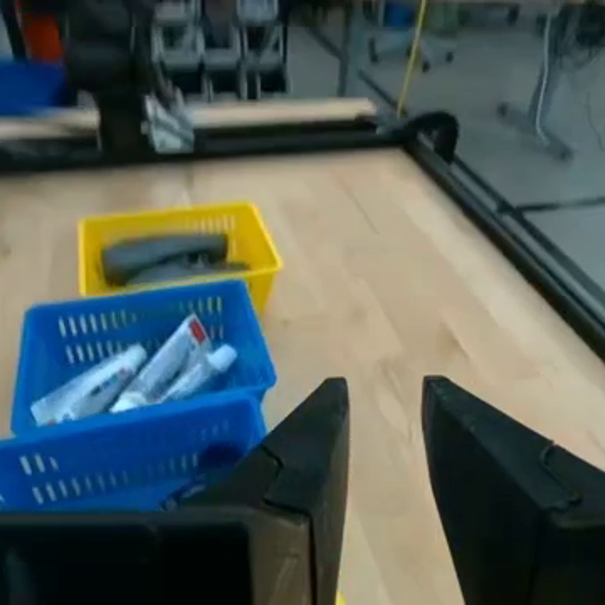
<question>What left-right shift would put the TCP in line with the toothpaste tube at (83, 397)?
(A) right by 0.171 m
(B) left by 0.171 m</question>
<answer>B</answer>
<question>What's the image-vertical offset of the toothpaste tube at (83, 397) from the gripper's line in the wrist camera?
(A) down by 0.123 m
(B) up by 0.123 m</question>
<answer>A</answer>
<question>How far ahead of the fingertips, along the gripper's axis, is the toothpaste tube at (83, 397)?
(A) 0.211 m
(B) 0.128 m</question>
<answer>A</answer>
